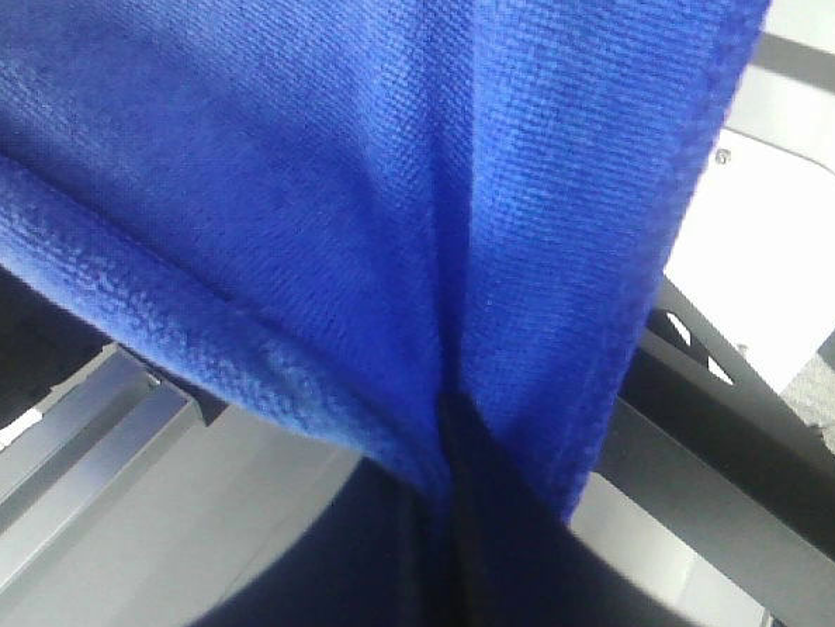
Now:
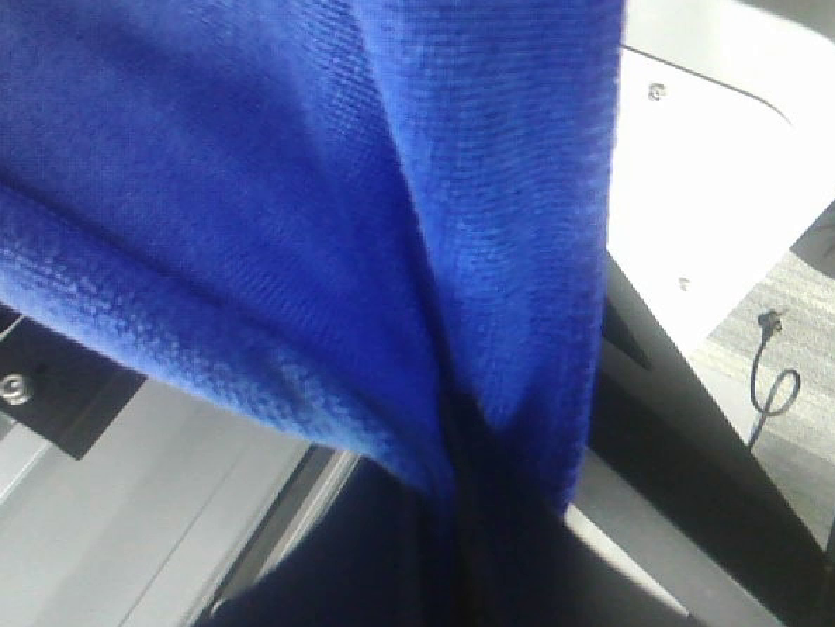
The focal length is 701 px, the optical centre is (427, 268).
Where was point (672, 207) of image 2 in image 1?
[735, 270]
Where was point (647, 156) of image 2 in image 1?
[713, 220]
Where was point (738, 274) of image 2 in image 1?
[798, 341]
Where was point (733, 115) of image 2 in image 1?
[795, 180]
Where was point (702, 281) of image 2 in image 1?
[761, 348]
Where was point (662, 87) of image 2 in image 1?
[728, 153]
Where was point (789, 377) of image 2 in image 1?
hidden
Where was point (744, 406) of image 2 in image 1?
hidden
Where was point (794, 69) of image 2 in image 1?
out of view
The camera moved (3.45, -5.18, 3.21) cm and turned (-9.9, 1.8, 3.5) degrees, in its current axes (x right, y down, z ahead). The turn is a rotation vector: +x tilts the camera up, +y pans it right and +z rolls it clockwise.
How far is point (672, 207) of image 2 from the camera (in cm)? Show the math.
Same point in image 1: (735, 270)
Lens distortion: small
Without the rotation = (735, 270) rotated by (9.9, -1.8, -3.5) degrees = (710, 130)
Shift in y = 130 − 207 = -77 px
Pixels from centre = 130 − 268 = -138 px
Depth = (focal length × move down − pixels from centre × move ahead) / shift = (701 × (-5.18) − (-138) × 3.21) / (-77) = (-3631.18 − (-442.98)) / (-77) = -3188.2 / (-77) = 41.4 cm
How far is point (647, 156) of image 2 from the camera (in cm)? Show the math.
Same point in image 1: (713, 220)
Lens distortion: small
Without the rotation = (713, 220) rotated by (9.9, -1.8, -3.5) degrees = (688, 80)
Shift in y = 80 − 156 = -76 px
Pixels from centre = 80 − 268 = -188 px
Depth = (focal length × move down − pixels from centre × move ahead) / shift = (701 × (-5.18) − (-188) × 3.21) / (-76) = (-3631.18 − (-603.48)) / (-76) = -3027.7 / (-76) = 39.8 cm
